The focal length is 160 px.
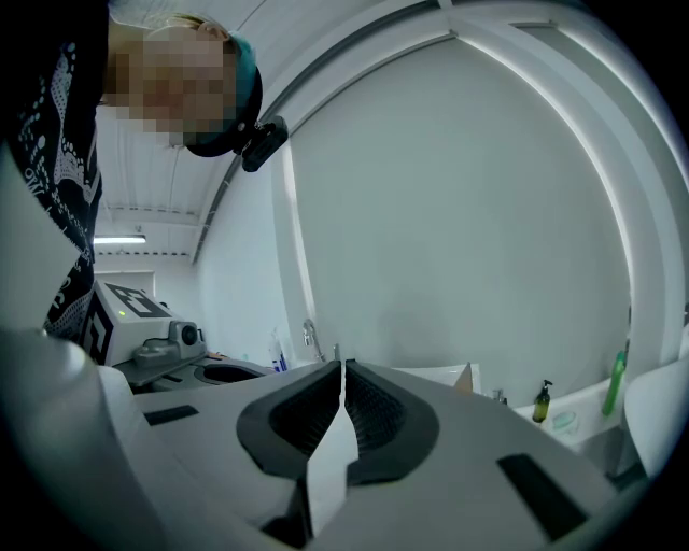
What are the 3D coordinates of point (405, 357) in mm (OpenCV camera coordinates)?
(261, 352, 642)

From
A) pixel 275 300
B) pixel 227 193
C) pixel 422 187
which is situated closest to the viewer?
pixel 422 187

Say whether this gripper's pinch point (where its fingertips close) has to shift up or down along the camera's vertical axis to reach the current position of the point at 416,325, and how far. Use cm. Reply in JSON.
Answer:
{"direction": "down", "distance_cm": 14.5}

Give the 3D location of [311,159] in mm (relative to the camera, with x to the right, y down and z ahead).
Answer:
(-225, -783, 937)

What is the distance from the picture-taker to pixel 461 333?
0.516 metres

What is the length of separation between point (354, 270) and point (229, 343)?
166.3 cm

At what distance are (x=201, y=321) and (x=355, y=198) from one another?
3.820 m

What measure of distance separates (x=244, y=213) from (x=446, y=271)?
1.418 m

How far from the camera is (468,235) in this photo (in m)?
0.495

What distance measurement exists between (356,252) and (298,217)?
0.504 metres

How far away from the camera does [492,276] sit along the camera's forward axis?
17.86 inches

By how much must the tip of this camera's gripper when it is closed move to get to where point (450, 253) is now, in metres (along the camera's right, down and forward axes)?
(0.396, -0.140, 0.431)

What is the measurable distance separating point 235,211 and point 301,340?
134.2 centimetres

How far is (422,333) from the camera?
602 millimetres

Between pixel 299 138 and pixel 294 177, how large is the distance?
358 millimetres

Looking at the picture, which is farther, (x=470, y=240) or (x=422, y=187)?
(x=422, y=187)

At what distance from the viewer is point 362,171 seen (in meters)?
0.731

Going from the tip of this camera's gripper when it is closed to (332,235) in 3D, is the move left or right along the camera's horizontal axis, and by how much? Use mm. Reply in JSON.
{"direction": "left", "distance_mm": 64}

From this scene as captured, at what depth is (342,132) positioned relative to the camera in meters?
0.788

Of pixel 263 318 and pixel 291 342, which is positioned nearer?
pixel 291 342

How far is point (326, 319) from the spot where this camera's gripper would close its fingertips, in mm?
811

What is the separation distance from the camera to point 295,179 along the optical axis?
1.029m

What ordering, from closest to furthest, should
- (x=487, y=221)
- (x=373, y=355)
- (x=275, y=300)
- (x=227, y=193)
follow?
1. (x=487, y=221)
2. (x=373, y=355)
3. (x=275, y=300)
4. (x=227, y=193)

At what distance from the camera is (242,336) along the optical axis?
1.214 metres

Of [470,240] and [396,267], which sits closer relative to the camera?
[470,240]

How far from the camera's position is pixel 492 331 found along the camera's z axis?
0.450 meters

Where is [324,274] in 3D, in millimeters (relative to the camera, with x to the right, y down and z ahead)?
(-114, -11, 889)
